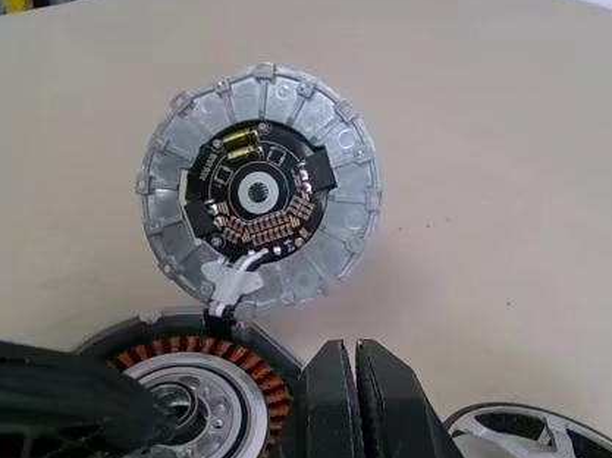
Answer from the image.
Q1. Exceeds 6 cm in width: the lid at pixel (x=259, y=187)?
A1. yes

